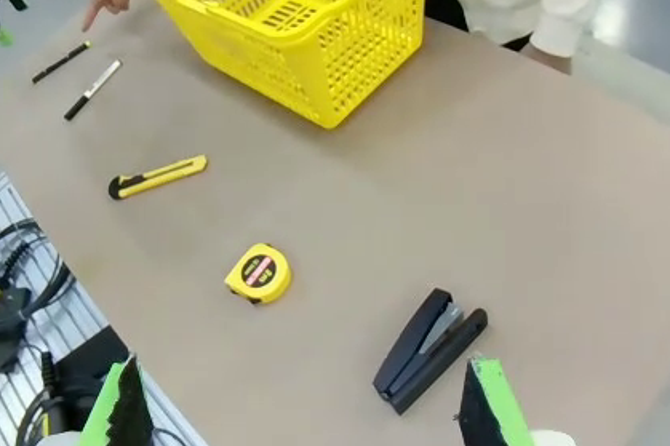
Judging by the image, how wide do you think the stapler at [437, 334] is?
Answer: Somewhere near 5.5 centimetres.
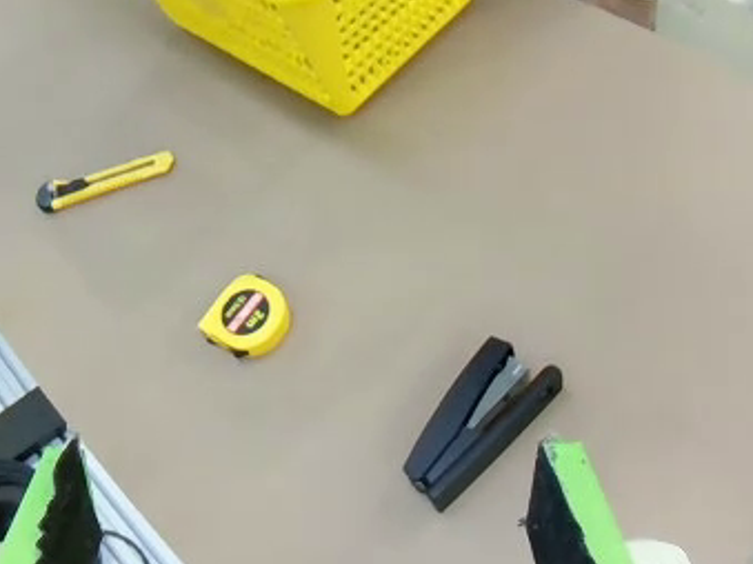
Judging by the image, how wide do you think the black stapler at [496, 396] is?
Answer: Somewhere near 5.3 centimetres.
